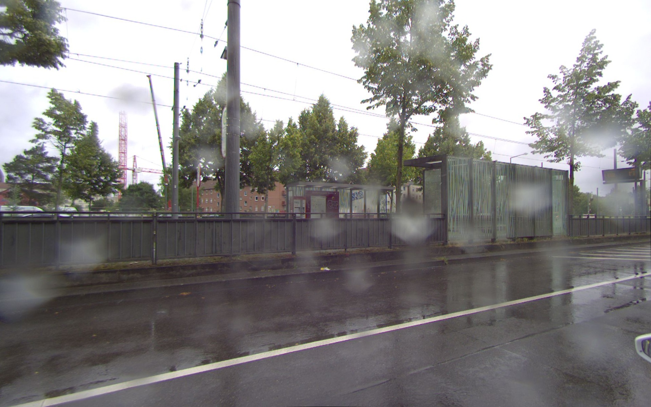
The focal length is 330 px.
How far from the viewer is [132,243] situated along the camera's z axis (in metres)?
6.07

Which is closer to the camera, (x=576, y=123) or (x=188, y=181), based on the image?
(x=576, y=123)

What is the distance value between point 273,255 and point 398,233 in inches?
148

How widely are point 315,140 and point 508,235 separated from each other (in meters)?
22.3

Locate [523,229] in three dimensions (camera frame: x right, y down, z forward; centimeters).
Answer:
(723, 83, 1238)

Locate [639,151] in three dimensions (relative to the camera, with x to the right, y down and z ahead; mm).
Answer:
(17844, -2986, 19126)

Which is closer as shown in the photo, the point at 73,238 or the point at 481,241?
the point at 73,238

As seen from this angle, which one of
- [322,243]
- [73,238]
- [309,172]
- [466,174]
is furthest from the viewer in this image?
[309,172]

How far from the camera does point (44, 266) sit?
18.0ft

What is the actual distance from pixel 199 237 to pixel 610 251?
13370 mm

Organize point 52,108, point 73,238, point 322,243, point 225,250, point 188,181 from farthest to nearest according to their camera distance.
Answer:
point 188,181
point 52,108
point 322,243
point 225,250
point 73,238

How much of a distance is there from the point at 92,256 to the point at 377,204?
66.7 feet

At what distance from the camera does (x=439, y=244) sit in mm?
9871

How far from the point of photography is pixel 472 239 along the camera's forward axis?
11.0 m

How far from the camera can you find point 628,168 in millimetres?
18348

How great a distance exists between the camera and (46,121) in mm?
14839

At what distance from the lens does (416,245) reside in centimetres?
936

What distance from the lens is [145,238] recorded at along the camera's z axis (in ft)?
20.3

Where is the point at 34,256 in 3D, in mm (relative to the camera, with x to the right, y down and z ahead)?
(-4728, 788, 5373)

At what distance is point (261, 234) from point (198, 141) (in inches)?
920

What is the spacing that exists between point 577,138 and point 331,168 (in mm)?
23337

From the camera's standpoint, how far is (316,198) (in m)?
21.7

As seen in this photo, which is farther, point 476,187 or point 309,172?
point 309,172
